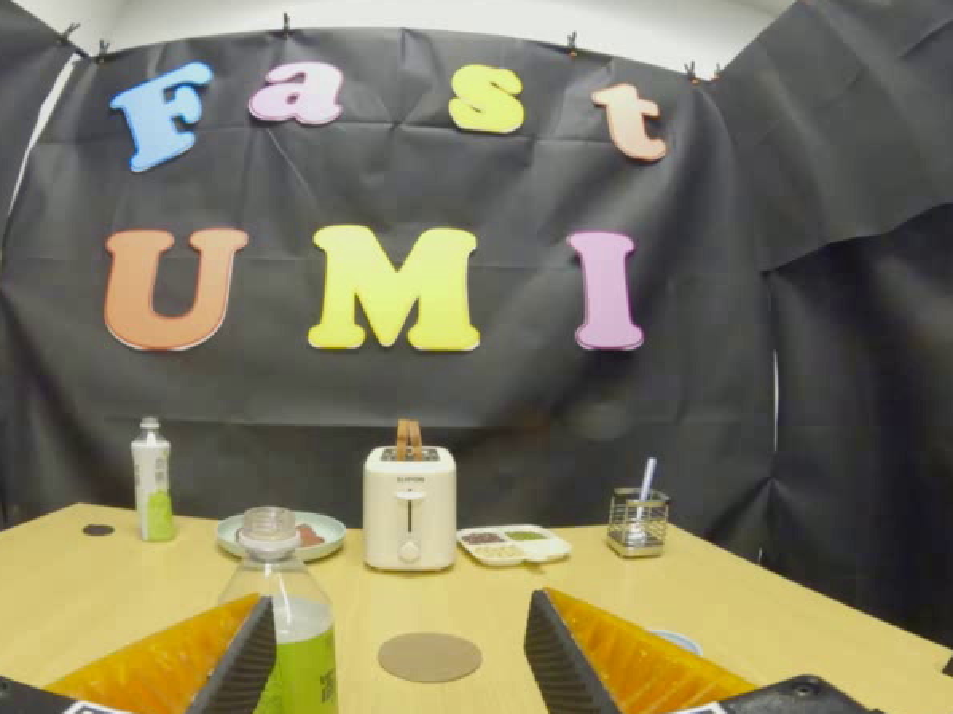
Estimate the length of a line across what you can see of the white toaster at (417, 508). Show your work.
Actual size ≈ 11.6 cm
Edge pixels: (364, 508), (454, 508)
Apparent size = 454 − 364 = 90 px
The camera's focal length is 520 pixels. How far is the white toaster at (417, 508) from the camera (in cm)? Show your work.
Depth = focal length × actual size / apparent size = 520 × 11.6 / 90 = 67.0 cm
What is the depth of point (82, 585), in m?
0.465
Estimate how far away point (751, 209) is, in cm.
95.9
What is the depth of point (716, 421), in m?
0.963
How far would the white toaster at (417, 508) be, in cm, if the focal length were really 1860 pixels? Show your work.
Depth = focal length × actual size / apparent size = 1860 × 11.6 / 90 = 239.7 cm
